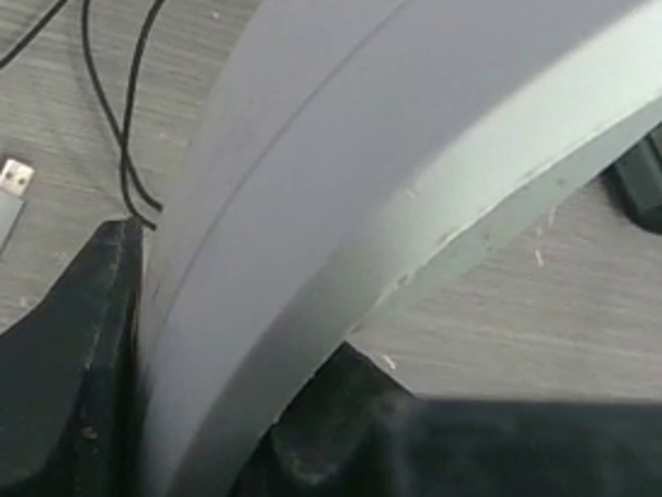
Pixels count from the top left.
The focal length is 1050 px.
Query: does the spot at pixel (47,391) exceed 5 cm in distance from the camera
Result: yep
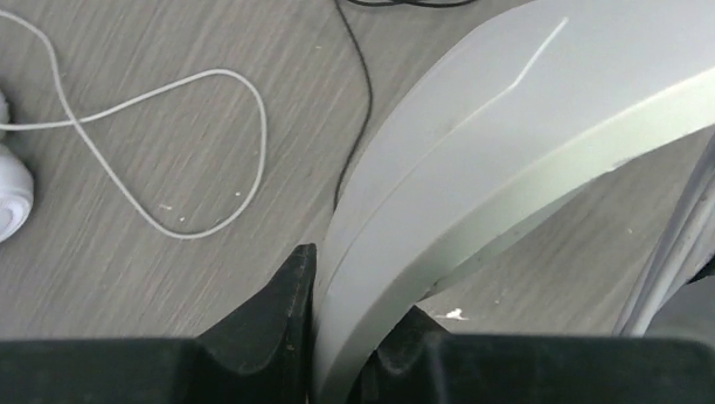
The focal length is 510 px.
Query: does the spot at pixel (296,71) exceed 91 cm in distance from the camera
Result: nope
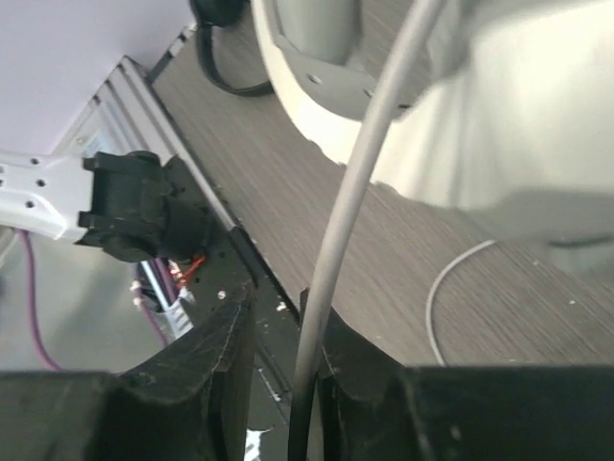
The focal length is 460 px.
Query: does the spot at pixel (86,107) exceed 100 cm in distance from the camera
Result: nope
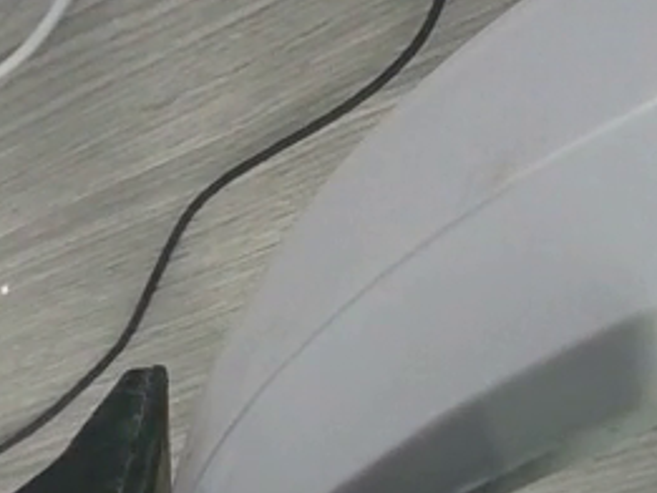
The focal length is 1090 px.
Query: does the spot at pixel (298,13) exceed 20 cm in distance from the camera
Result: yep
